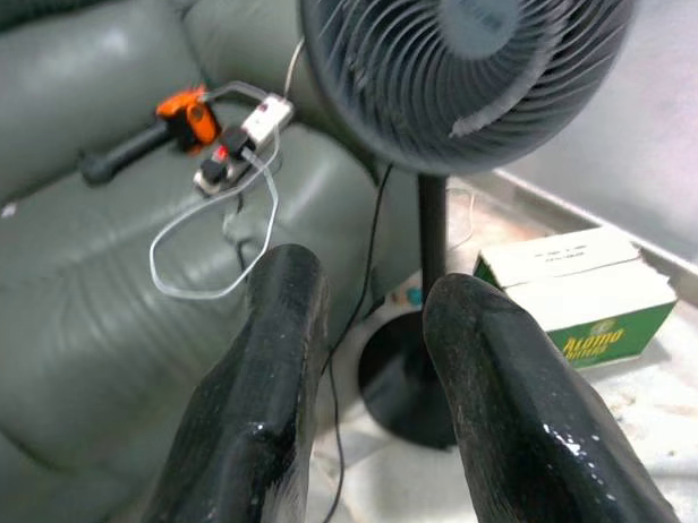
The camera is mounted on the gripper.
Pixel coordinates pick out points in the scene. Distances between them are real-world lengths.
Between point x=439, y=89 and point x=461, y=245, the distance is 78.0 centimetres.
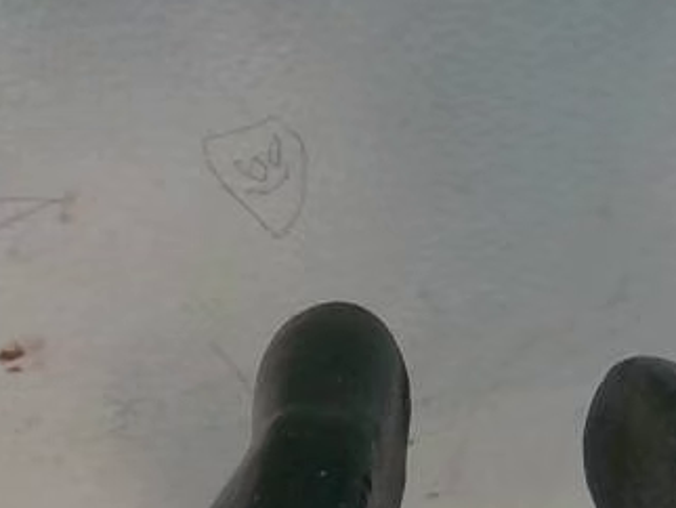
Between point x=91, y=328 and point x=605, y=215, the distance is 19.1 centimetres.
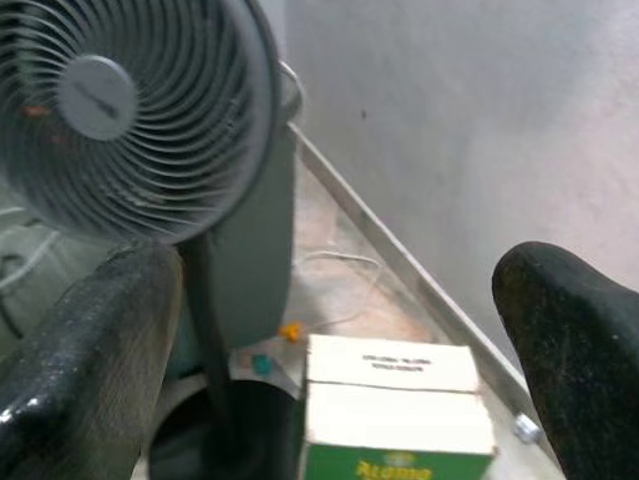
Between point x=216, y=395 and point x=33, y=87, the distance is 52.4 centimetres.
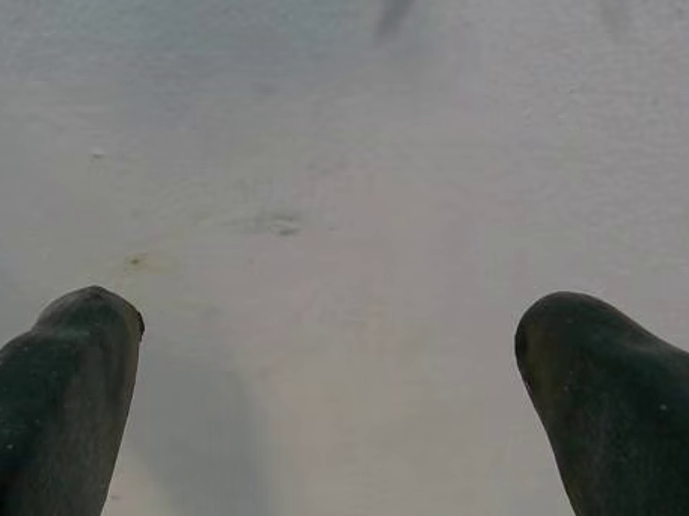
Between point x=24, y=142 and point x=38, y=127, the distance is 1.1 centimetres.
